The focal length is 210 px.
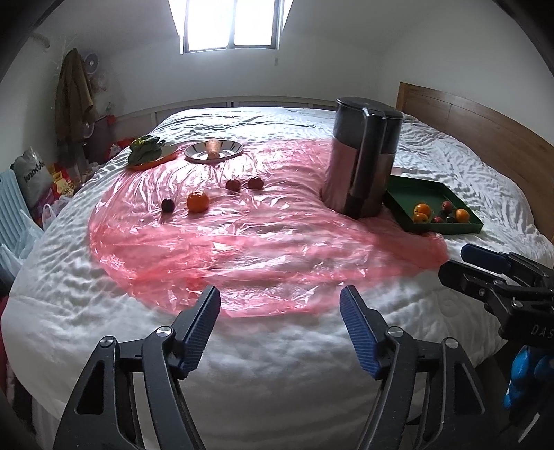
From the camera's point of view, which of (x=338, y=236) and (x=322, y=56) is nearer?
(x=338, y=236)

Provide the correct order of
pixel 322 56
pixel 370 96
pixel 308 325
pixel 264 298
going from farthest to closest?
1. pixel 370 96
2. pixel 322 56
3. pixel 264 298
4. pixel 308 325

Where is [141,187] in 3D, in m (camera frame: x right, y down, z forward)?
(-0.321, -0.108, 0.417)

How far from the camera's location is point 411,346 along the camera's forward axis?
62 millimetres

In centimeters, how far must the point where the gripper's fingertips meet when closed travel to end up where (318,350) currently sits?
10.4

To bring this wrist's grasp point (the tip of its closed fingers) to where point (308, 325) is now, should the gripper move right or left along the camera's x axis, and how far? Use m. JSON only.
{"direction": "right", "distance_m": 0.031}

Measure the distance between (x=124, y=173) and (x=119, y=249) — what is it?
0.36 meters

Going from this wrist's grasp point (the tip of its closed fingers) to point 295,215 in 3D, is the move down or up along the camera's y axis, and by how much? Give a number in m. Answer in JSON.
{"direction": "up", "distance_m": 0.067}

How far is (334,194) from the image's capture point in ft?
1.41

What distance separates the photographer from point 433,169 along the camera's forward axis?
670 mm

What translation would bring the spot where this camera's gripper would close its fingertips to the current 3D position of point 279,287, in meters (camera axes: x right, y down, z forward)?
(0.002, 0.028, 0.109)

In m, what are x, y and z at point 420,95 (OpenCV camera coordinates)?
(1.215, -1.178, 1.217)

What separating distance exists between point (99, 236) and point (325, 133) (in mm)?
939

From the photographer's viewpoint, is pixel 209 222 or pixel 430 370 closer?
pixel 430 370

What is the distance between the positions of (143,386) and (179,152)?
2.235 ft

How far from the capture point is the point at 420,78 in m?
1.18

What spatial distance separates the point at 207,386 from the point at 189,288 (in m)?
0.12

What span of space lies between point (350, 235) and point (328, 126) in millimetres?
908

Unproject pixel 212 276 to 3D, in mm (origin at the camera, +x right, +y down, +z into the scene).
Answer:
(-79, 52, 243)

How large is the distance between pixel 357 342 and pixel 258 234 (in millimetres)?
250

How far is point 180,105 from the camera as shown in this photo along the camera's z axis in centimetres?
169.2

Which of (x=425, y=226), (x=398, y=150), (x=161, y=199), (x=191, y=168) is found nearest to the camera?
(x=425, y=226)

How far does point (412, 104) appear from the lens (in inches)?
53.00

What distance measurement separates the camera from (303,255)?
0.929 ft

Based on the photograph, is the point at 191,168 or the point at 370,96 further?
the point at 370,96

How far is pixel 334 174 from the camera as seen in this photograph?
412 mm

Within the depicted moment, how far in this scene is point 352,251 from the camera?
0.29 m
